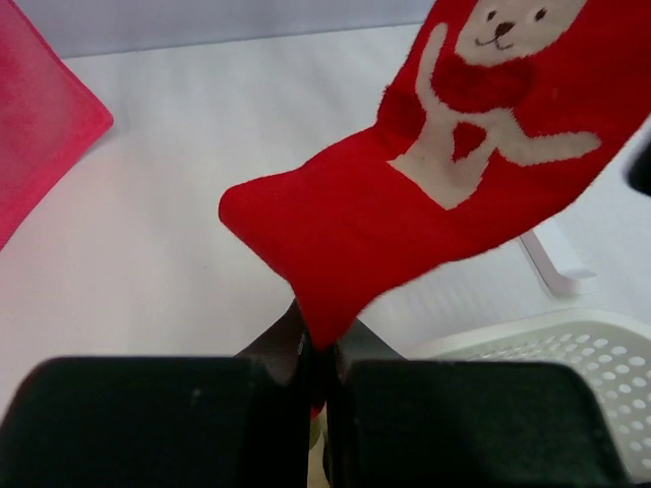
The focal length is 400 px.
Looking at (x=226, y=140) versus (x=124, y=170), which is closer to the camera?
(x=124, y=170)

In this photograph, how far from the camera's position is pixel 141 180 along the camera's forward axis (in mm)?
389

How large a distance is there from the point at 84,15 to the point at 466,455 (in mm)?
615

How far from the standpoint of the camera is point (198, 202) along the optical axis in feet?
1.243

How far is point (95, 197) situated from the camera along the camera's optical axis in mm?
372

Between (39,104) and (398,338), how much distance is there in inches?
14.25

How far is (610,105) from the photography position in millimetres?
69

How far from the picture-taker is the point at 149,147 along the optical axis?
1.354 ft

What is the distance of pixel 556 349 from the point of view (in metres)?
0.272

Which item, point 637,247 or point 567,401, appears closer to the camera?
point 567,401

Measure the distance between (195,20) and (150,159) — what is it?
0.237m

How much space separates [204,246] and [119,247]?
0.239 feet

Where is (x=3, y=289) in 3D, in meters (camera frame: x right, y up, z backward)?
(-0.258, -0.034, -0.315)

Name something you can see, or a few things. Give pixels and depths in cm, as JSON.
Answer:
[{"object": "red sock", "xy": [407, 203], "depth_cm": 9.7}]

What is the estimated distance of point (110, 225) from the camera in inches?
14.04

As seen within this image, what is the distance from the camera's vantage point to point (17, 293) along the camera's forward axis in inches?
12.37

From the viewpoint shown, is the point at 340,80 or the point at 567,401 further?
the point at 340,80

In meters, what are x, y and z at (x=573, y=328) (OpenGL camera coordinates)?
(0.157, -0.053, -0.252)
